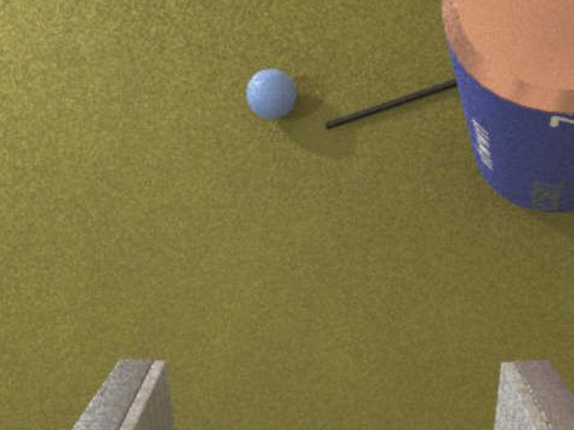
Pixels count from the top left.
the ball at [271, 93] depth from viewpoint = 10.5 in
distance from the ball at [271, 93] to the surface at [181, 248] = 3.8 in
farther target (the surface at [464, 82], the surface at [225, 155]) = the surface at [225, 155]
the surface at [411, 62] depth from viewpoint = 10.4 in
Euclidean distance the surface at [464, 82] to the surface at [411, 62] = 5.0 in
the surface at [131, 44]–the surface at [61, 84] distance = 2.3 in
